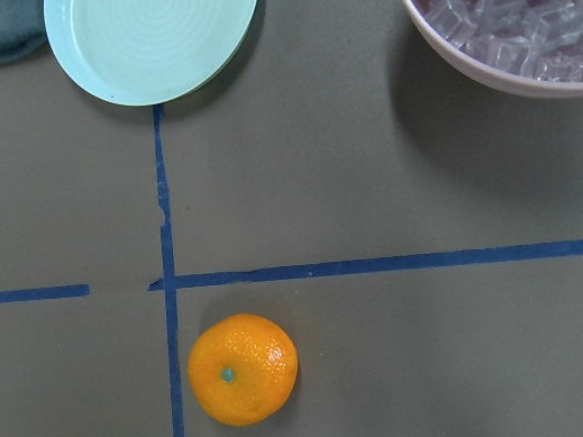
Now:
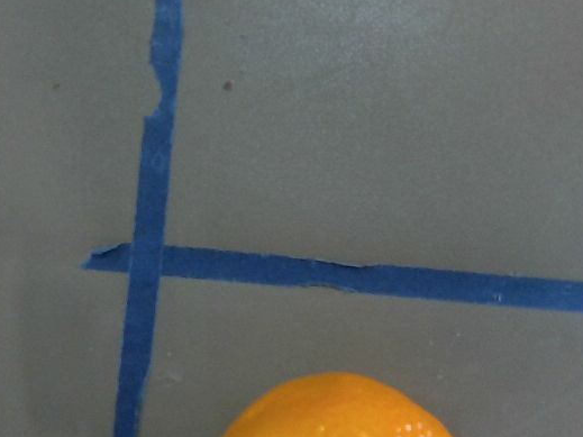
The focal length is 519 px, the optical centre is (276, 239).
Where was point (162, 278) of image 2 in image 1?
[177, 289]
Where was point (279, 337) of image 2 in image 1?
[224, 306]
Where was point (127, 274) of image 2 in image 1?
[163, 290]
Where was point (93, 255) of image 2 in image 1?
[150, 285]
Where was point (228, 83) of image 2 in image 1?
[188, 207]
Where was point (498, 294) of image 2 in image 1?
[310, 273]
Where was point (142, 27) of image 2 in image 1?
[153, 192]
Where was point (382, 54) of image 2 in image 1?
[245, 181]
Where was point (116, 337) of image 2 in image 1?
[163, 316]
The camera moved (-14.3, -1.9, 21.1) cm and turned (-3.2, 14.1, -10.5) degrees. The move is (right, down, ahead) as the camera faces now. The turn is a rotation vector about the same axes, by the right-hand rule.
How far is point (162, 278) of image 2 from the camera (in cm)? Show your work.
Match in image 1: (177, 289)
Lens distortion: small
With the camera's turn undone = (177, 289) rotated by (3.2, -14.1, 10.5) degrees = (31, 230)
Shift in x = 31 - 162 = -131 px
Pixels from centre = 31 - 276 = -245 px
Depth = (focal length * move right - pixels from centre * move ahead) / shift = (519 * (-14.3) - (-245) * 21.1) / (-131) = (-7421.7 - (-5169.5)) / (-131) = -2252.2 / (-131) = 17.2 cm
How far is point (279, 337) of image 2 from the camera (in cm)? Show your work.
Match in image 1: (224, 306)
Lens distortion: small
With the camera's turn undone = (224, 306) rotated by (3.2, -14.1, 10.5) degrees = (81, 257)
Shift in x = 81 - 279 = -198 px
Pixels from centre = 81 - 276 = -195 px
Depth = (focal length * move right - pixels from centre * move ahead) / shift = (519 * (-14.3) - (-195) * 21.1) / (-198) = (-7421.7 - (-4114.5)) / (-198) = -3307.2 / (-198) = 16.7 cm
